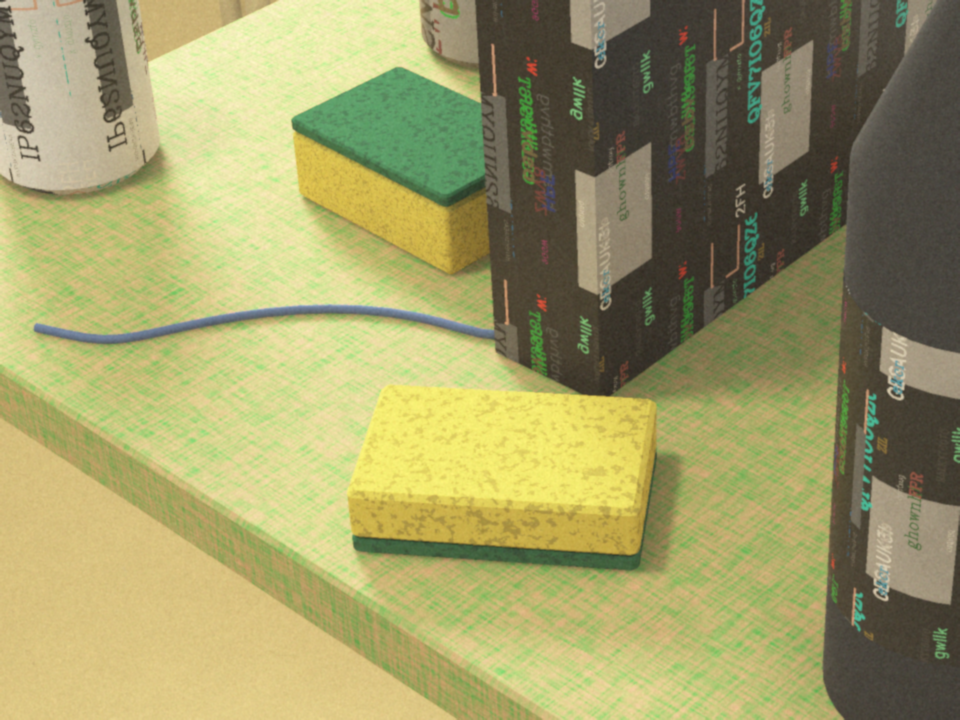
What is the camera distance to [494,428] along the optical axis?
75.4cm

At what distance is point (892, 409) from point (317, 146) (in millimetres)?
384

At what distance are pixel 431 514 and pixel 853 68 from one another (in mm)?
265

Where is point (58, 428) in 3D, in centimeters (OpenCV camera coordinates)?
(-16.1, 2.6, 83.2)

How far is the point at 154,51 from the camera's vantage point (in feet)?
9.229

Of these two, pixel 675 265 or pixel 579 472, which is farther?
pixel 675 265

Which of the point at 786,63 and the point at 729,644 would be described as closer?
the point at 729,644

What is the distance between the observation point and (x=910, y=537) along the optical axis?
60.7 cm

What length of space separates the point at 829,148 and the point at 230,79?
310mm

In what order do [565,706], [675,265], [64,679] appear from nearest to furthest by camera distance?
[565,706] < [675,265] < [64,679]

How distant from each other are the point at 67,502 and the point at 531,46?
1403 millimetres

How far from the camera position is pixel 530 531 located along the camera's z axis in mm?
725

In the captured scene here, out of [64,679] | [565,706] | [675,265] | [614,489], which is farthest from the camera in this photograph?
[64,679]

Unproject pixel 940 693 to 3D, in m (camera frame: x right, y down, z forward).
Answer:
(0.135, 0.097, 0.635)

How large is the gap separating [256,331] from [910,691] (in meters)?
0.325

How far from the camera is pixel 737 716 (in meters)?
0.672

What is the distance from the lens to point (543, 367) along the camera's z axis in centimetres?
81.9

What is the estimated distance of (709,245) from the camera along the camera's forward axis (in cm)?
82.2

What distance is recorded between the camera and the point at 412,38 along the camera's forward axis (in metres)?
1.055

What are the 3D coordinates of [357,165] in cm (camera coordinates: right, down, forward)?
(-5.1, -8.0, 89.6)

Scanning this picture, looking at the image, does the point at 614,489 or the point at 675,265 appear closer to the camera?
the point at 614,489

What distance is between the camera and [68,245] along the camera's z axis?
91.7 cm

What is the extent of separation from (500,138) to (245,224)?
184mm
